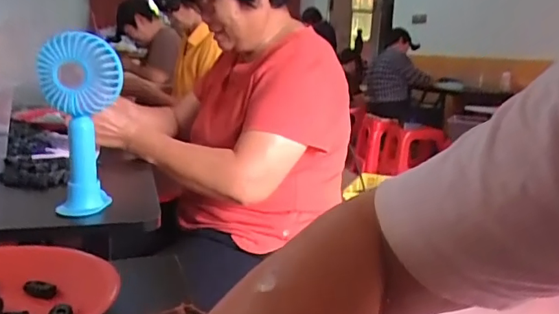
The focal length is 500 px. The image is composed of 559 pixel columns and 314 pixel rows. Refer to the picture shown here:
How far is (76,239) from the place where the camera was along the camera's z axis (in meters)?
0.61

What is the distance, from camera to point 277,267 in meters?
0.25

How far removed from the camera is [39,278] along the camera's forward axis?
42.9 centimetres

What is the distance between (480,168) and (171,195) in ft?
2.79

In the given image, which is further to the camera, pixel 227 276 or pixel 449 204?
pixel 227 276

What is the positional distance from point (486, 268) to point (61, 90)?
1.758ft

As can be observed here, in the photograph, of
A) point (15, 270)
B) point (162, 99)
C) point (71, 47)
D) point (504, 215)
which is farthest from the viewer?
point (162, 99)

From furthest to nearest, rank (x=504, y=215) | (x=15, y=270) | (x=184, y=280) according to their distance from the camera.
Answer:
1. (x=184, y=280)
2. (x=15, y=270)
3. (x=504, y=215)

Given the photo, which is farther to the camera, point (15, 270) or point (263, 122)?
point (263, 122)

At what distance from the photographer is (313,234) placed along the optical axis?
29.6cm

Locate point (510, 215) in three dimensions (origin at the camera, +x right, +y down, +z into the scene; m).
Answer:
(0.113, 0.029, 0.246)

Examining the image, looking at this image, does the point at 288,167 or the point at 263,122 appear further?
the point at 263,122

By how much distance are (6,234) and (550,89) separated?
57.0 cm

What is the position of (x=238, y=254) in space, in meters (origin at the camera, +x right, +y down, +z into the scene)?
(-0.080, 0.187, 0.968)

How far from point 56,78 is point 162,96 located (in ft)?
3.86

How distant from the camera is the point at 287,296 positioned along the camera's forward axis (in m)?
0.23

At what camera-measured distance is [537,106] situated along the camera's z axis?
25.5 cm

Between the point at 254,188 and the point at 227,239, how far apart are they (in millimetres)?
141

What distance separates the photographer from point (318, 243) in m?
0.28

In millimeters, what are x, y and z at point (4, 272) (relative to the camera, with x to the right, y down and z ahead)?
(-234, 98, 431)

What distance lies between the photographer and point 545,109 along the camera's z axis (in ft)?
0.82

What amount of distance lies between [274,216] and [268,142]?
0.517ft

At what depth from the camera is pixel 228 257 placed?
964 millimetres
